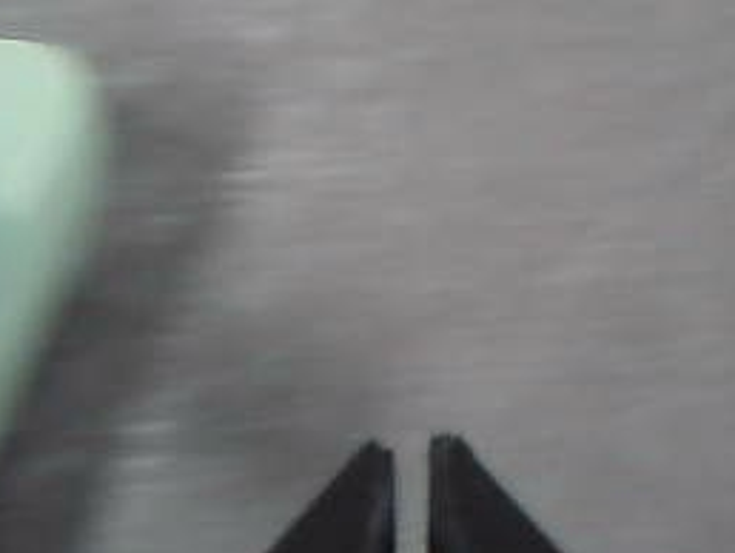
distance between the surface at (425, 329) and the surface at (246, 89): 14 cm.
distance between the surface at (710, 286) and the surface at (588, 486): 7 cm.
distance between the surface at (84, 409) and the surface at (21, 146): 7 cm.
